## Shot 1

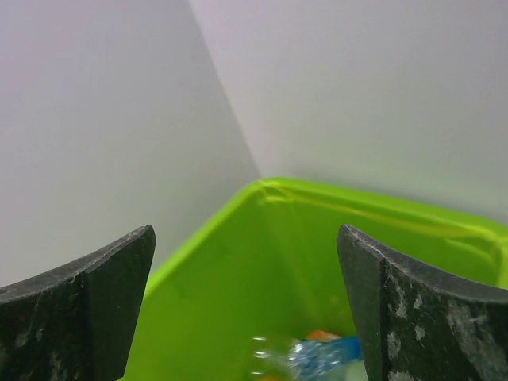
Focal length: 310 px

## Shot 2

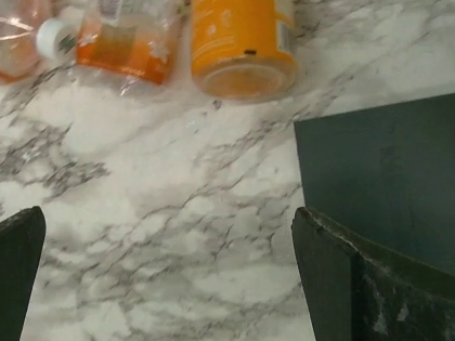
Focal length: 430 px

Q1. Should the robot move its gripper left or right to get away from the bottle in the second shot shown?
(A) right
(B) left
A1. B

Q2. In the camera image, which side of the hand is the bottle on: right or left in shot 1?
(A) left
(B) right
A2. B

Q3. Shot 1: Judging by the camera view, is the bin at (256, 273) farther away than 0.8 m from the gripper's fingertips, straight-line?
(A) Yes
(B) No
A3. B

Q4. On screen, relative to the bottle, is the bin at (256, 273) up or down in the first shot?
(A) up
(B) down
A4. A

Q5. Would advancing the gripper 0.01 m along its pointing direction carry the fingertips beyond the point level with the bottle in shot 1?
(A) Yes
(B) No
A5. B

